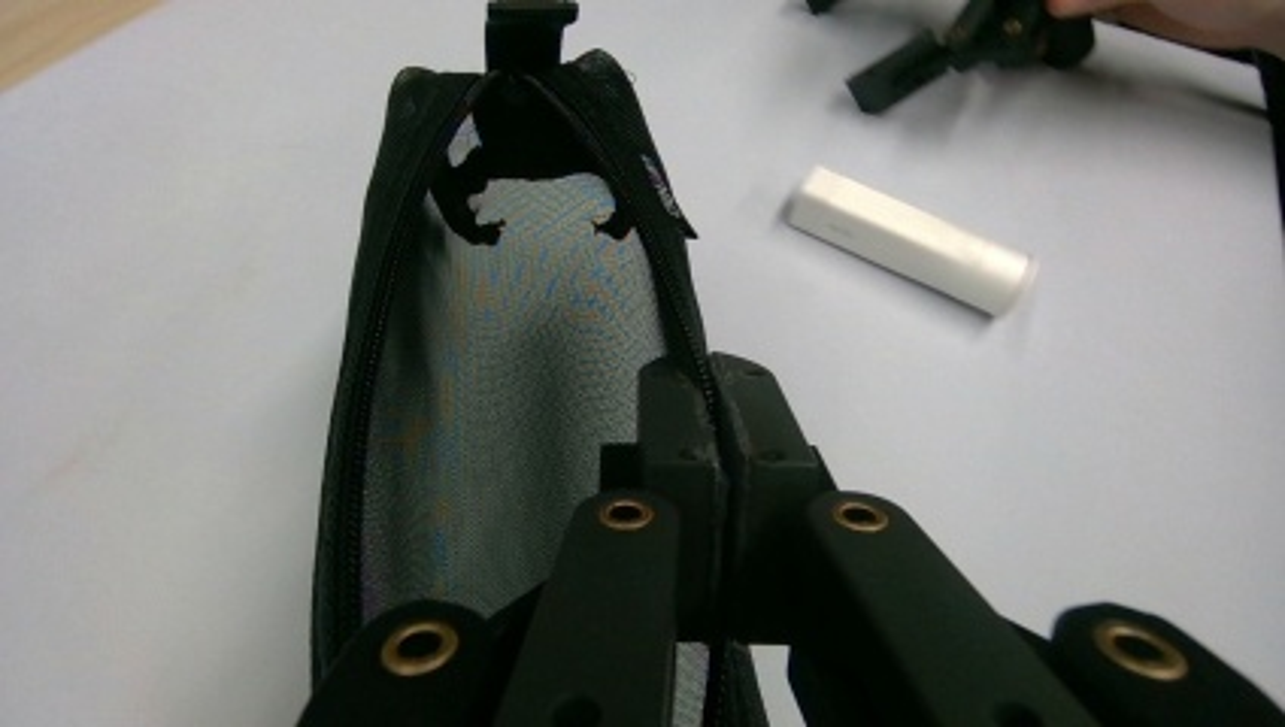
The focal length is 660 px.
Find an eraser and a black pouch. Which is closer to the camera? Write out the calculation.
Eraser: at (868, 222), depth ≈ 25.1 cm
Black pouch: at (522, 295), depth ≈ 14.5 cm
Depths: 14.5 < 25.1
Answer: black pouch
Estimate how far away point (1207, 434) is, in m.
0.236
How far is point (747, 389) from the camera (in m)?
0.103
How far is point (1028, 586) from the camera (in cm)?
20.0
